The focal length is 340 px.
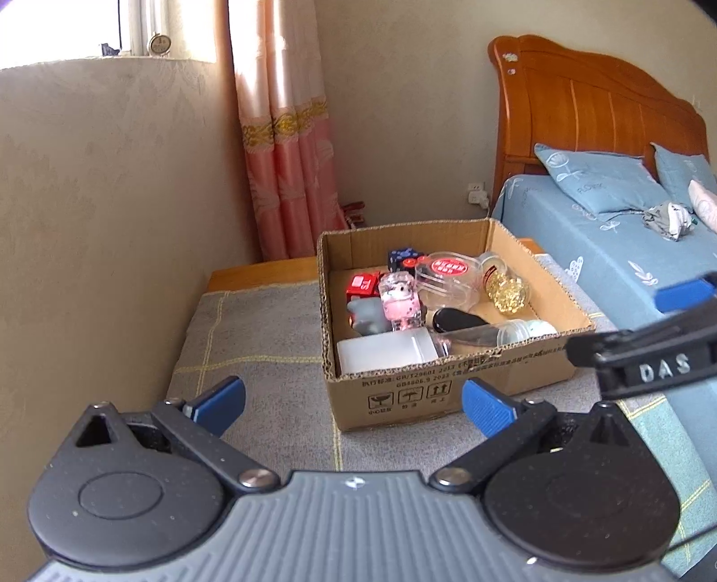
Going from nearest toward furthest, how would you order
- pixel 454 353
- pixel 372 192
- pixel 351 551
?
1. pixel 351 551
2. pixel 454 353
3. pixel 372 192

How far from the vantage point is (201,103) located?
18.76 inches

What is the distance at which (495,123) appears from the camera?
4.051 ft

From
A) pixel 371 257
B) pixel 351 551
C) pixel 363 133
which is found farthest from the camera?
pixel 363 133

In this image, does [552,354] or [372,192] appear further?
[372,192]

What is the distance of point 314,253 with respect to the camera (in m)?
0.84

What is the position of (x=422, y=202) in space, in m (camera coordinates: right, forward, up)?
(0.313, 1.462, 0.449)

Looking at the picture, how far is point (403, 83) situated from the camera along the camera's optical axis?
1134 mm

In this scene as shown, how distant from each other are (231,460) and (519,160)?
1.43 meters

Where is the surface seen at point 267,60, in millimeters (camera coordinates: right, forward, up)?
(-175, 531, 485)

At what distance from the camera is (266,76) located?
548 mm

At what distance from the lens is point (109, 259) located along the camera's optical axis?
0.26 meters

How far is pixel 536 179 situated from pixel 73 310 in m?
1.42

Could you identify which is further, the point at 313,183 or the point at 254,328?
the point at 313,183

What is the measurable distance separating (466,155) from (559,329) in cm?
125.3

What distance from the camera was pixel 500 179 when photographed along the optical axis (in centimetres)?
123.6

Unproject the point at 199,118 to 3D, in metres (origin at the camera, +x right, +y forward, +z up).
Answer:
(-0.270, 0.474, 0.316)

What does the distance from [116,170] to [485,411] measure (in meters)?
0.38

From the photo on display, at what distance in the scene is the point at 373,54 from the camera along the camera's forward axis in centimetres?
105.3

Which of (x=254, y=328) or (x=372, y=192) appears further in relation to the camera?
(x=372, y=192)

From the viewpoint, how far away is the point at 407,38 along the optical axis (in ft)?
3.32

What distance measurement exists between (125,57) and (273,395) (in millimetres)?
419

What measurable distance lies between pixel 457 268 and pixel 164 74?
479mm
